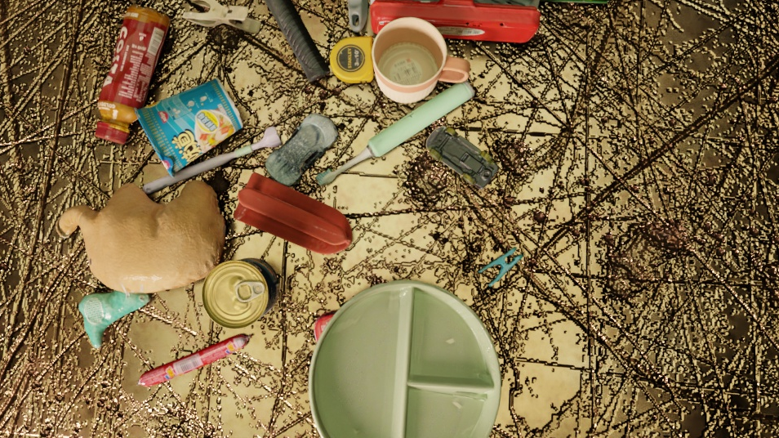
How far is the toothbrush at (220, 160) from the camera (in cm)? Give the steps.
Edges: (148, 194), (278, 134)
Physical span parallel to the image plane ≈ 18.2 cm
Span in pixels = √((278 - 148)² + (194 - 134)²) = 143 px
Focal length ≈ 750 px
Distance = focal length × physical span / span in pixels = 750 × 18.2 / 143 = 95.5 cm
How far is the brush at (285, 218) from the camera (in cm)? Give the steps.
Edges: (238, 192), (351, 241)
Physical span parallel to the image plane ≈ 14.9 cm
Span in pixels = √((351 - 238)² + (241 - 192)²) = 123 px
Distance = focal length × physical span / span in pixels = 750 × 14.9 / 123 = 90.9 cm
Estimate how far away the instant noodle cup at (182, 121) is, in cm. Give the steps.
Edges: (151, 144), (230, 98)
Physical span parallel to the image plane ≈ 11.4 cm
Span in pixels = √((230 - 151)² + (144 - 98)²) = 91 px
Distance = focal length × physical span / span in pixels = 750 × 11.4 / 91 = 94.0 cm
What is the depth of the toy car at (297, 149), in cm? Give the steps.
Edges: (330, 119), (273, 179)
Physical span parallel to the image plane ≈ 10.3 cm
Span in pixels = √((330 - 273)² + (179 - 119)²) = 83 px
Distance = focal length × physical span / span in pixels = 750 × 10.3 / 83 = 93.1 cm
